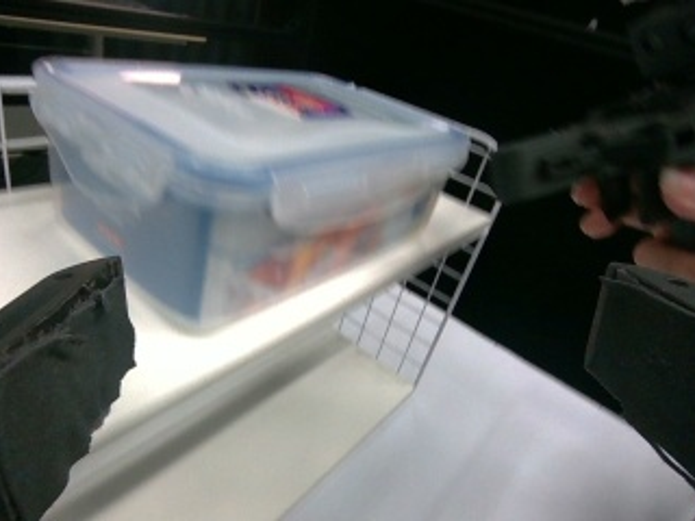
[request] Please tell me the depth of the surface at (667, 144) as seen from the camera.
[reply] 20.5 centimetres
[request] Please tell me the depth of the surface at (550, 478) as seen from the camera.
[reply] 43.2 centimetres
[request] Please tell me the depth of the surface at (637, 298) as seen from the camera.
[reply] 8.3 centimetres
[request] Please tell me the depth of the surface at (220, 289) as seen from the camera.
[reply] 17.5 centimetres
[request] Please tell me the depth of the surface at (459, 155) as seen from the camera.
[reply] 28.8 centimetres
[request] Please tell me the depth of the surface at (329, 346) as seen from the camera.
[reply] 47.9 centimetres
